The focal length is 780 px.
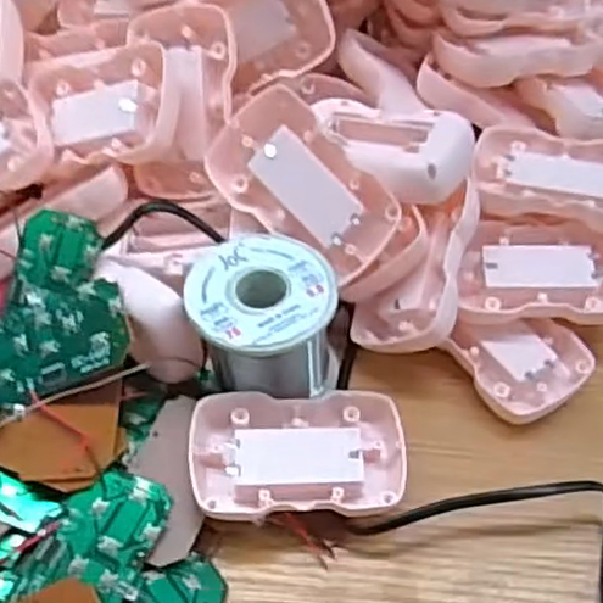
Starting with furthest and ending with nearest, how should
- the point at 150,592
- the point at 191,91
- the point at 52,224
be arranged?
the point at 191,91, the point at 52,224, the point at 150,592

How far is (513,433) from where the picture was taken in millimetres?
359

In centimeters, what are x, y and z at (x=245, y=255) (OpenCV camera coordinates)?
(-2.3, -1.8, 34.7)

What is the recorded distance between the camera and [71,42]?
1.456 ft

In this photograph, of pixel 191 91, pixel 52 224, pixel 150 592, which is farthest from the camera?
pixel 191 91

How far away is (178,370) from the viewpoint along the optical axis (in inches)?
13.98

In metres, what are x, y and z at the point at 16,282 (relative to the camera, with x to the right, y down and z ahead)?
(-0.121, -0.006, 0.354)

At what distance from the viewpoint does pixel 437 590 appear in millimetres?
307

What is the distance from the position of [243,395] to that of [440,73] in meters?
0.23

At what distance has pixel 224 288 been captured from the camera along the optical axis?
335mm

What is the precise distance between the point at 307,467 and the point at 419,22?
0.28m

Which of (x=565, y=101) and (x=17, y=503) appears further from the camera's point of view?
(x=565, y=101)

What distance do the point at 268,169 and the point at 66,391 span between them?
0.440ft

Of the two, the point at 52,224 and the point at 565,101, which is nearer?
the point at 52,224

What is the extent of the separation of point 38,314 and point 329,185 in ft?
0.45

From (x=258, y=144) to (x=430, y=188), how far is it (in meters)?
0.08

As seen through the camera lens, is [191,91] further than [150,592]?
Yes

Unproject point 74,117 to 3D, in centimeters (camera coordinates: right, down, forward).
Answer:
(-10.9, -8.7, 41.3)

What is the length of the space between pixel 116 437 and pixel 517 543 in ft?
0.58

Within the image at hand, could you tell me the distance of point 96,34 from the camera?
440 mm

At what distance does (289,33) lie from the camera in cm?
41.6

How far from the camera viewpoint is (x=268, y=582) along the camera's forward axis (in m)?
0.32

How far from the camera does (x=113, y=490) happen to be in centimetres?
31.2
